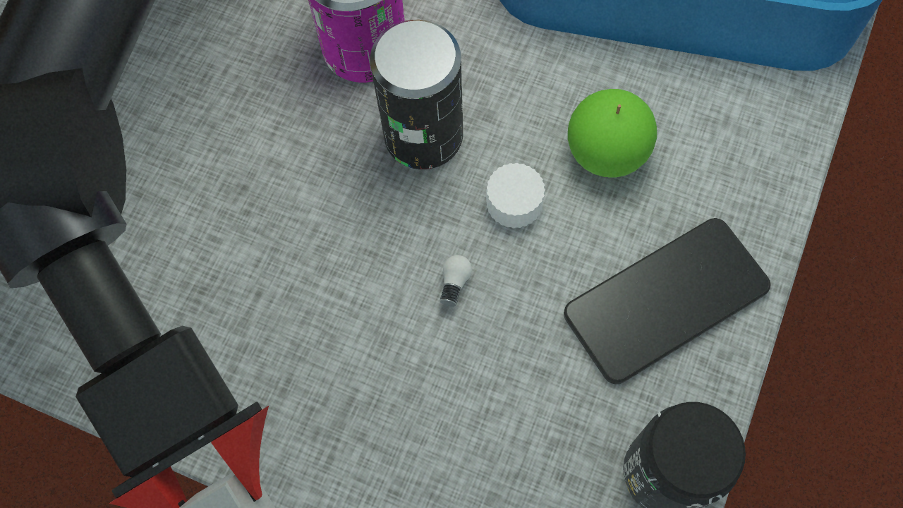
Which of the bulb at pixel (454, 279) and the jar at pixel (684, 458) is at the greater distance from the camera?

the bulb

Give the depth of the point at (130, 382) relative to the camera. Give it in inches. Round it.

22 in

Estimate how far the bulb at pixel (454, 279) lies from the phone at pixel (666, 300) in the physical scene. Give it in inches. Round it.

6 in

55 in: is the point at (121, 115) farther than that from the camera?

no

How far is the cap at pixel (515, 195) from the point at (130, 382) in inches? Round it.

13 in

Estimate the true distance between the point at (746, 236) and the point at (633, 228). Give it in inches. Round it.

4 in

